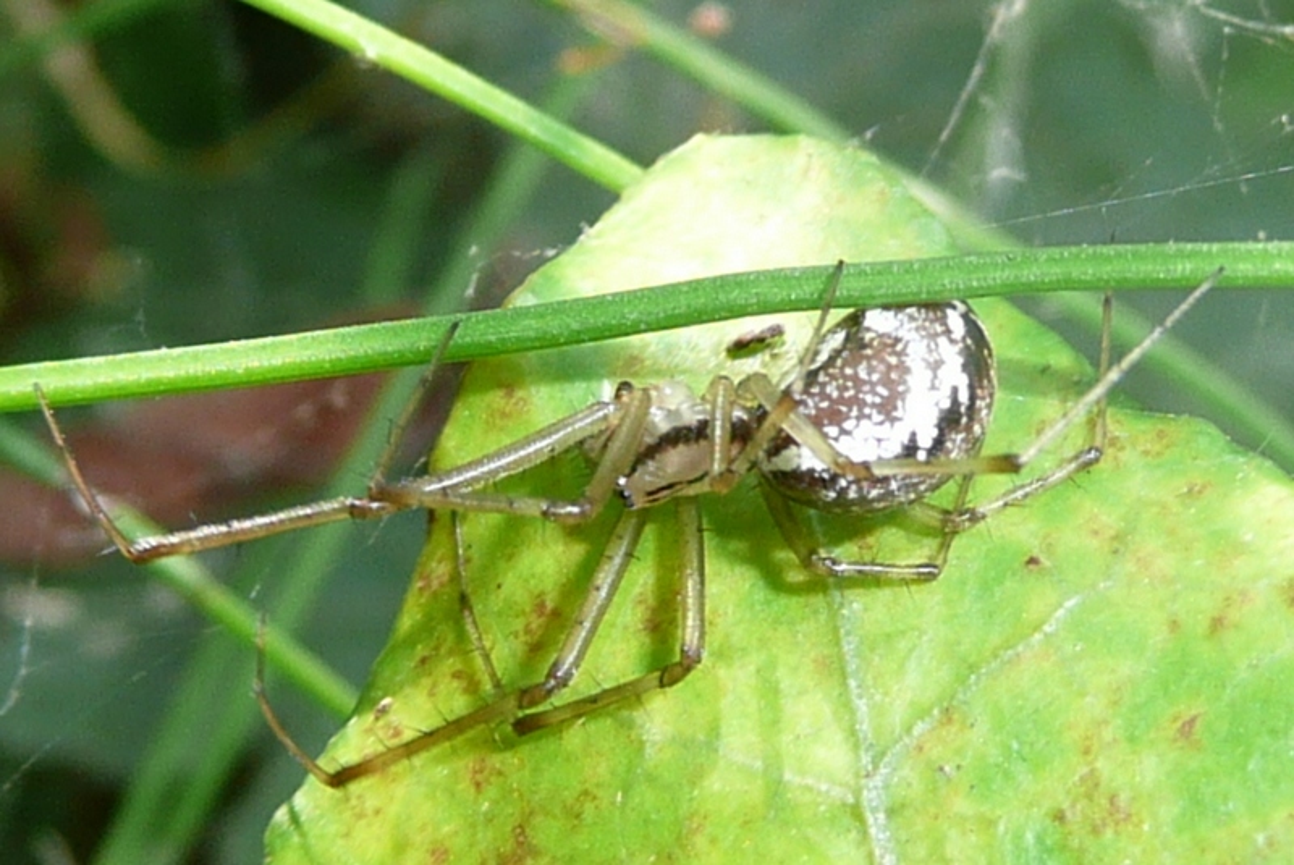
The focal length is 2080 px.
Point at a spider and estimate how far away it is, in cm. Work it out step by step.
Pixel: (693, 448)
Edge pixels: (126, 553), (1210, 286)
Size in the image = sqrt((1210 - 126)^2 + (553 - 286)^2) = 1116 px
Physical size ≈ 1.6 cm
Distance from the camera = focal length * physical size / size in the image = 2080 * 1.6 / 1116 = 3.0 cm
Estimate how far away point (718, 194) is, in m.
0.03
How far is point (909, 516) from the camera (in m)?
0.03
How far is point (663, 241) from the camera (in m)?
0.03
